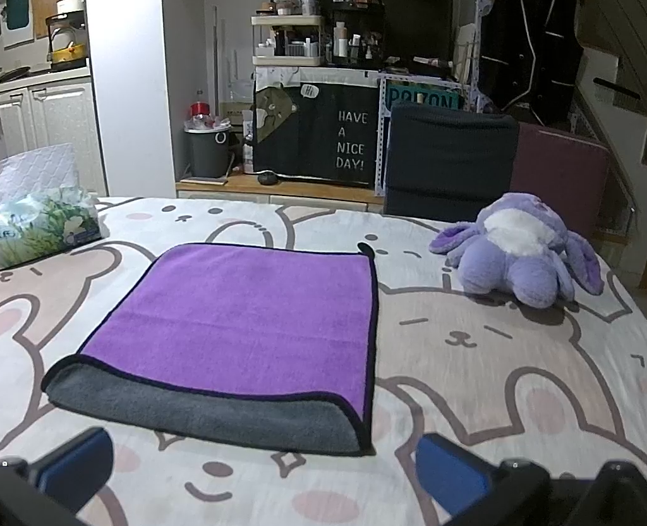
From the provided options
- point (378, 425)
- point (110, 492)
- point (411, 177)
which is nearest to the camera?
point (110, 492)

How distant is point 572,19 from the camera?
166.3 centimetres

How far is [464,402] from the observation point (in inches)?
16.11

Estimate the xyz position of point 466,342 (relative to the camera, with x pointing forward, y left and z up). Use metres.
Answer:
(0.489, -0.156, -0.082)

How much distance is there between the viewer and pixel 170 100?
2.158 metres

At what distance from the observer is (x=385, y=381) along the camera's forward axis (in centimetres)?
42.9

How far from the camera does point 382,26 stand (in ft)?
6.959

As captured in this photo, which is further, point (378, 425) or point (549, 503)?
point (378, 425)

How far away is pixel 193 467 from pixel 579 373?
404 millimetres

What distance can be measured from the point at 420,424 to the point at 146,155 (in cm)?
227.1

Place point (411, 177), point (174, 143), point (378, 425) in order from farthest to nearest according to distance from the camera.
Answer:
point (174, 143)
point (411, 177)
point (378, 425)

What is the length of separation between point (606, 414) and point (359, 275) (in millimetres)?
338

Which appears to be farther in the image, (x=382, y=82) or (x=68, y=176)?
(x=382, y=82)

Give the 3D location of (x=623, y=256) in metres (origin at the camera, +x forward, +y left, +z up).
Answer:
(2.187, -1.637, 0.089)

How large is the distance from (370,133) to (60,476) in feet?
7.322

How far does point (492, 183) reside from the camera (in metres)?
1.328

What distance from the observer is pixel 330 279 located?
22.81 inches

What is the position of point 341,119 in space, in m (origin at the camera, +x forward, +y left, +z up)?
(2.192, -0.097, 0.688)

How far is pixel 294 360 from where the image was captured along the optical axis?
1.458 ft

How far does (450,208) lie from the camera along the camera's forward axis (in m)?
1.374

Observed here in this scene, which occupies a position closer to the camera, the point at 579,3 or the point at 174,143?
the point at 579,3

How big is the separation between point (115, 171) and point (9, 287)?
2.023m
